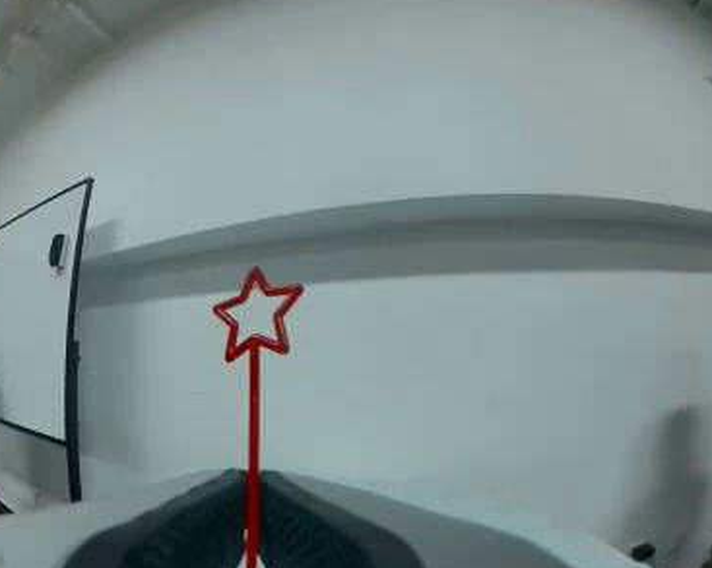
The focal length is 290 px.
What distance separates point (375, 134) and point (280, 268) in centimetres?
48.7

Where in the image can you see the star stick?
(255, 413)

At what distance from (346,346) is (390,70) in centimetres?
89.0

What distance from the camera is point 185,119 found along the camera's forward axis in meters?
0.924

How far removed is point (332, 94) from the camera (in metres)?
0.898

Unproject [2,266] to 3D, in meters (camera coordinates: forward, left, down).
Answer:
(0.654, 1.415, -0.144)

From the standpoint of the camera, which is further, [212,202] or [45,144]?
[45,144]

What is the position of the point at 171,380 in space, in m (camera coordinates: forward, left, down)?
(0.826, 0.615, 0.329)

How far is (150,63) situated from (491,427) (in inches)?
80.36

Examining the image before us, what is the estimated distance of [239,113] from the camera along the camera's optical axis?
90.5 centimetres

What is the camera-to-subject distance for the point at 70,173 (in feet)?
3.059

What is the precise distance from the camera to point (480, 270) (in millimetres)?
883

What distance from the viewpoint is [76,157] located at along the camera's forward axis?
95.5cm

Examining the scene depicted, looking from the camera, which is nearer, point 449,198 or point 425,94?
point 449,198

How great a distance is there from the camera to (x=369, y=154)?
2.705 ft

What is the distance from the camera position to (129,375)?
2.737 feet

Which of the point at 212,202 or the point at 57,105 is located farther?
the point at 57,105

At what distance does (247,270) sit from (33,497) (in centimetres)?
169.6
